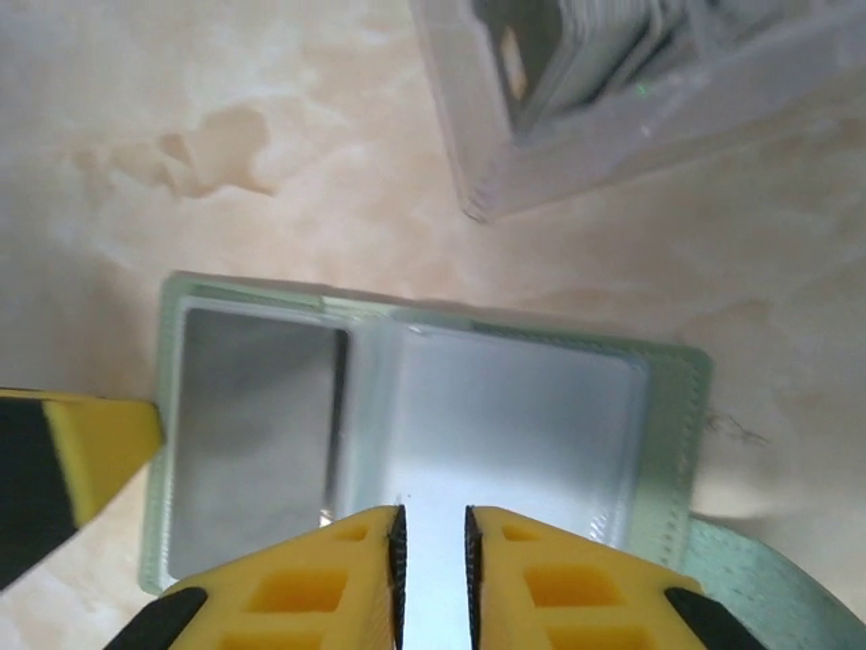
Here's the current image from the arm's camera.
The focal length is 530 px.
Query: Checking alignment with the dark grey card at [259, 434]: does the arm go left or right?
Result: Left
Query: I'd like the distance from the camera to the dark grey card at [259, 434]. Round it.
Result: About 16 cm
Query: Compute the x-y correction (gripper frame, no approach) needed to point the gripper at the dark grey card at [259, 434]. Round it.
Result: Left: 5 cm and down: 3 cm
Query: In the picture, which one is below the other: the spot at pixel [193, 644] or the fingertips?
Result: The spot at pixel [193, 644]
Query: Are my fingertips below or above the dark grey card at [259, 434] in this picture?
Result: Below
